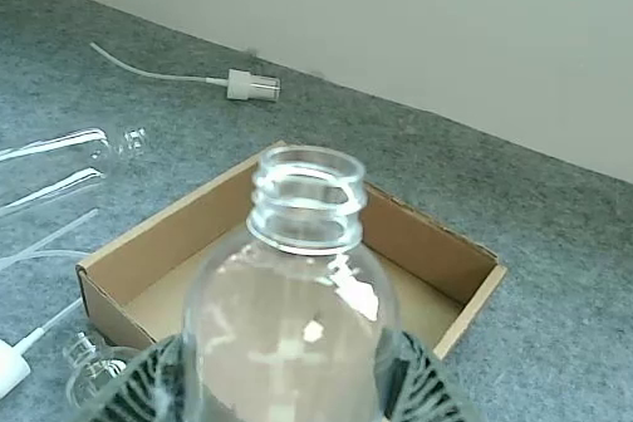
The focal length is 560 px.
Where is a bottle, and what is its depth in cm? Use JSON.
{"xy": [5, 181], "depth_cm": 34.0}
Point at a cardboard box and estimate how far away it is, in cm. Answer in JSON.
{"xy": [137, 278], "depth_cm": 29.2}
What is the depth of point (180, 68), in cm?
47.6
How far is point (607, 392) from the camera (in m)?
0.298
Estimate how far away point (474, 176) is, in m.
0.420
